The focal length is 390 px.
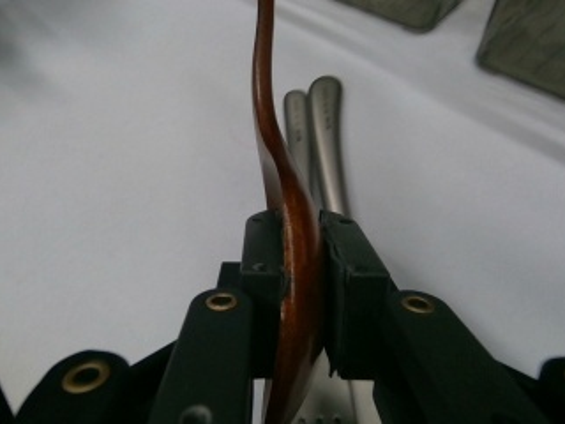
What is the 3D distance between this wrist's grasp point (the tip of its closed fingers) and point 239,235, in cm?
6.2

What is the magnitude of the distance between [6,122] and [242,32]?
16.3 centimetres

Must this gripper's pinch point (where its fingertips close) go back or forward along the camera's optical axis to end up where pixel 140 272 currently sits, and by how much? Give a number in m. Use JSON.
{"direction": "forward", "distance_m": 0.055}

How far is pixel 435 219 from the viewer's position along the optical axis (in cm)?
16.2

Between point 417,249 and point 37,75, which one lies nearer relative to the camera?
point 417,249

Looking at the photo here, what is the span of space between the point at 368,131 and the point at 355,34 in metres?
0.075

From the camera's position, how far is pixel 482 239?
15.5 centimetres

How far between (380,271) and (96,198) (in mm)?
168

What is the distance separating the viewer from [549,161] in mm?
169

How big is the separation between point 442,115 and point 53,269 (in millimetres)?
200

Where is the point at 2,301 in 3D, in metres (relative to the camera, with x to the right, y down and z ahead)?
(-0.130, 0.042, 0.169)

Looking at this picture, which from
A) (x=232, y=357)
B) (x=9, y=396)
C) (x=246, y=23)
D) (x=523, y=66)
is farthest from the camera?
(x=246, y=23)

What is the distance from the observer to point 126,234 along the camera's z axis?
179 millimetres

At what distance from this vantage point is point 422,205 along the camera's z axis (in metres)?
0.166

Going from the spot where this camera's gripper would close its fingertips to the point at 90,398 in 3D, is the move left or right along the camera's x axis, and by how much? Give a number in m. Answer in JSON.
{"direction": "left", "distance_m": 0.027}

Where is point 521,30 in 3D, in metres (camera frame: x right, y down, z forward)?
(0.105, -0.080, 0.175)

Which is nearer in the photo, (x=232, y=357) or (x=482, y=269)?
(x=232, y=357)

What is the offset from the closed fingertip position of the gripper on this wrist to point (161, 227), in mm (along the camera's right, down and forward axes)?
(-59, 1, 66)

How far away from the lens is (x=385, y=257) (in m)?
0.157

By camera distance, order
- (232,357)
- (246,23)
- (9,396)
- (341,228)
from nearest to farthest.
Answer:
(232,357)
(341,228)
(9,396)
(246,23)

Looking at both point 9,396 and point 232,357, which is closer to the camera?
point 232,357

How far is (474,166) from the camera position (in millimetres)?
172

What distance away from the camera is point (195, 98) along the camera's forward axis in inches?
8.66

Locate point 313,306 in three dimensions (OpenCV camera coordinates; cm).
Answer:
(0.6, 1.9, 7.6)

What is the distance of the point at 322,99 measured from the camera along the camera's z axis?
197 mm

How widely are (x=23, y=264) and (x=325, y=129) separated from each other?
16.1 centimetres

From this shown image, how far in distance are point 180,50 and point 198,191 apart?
0.115 m
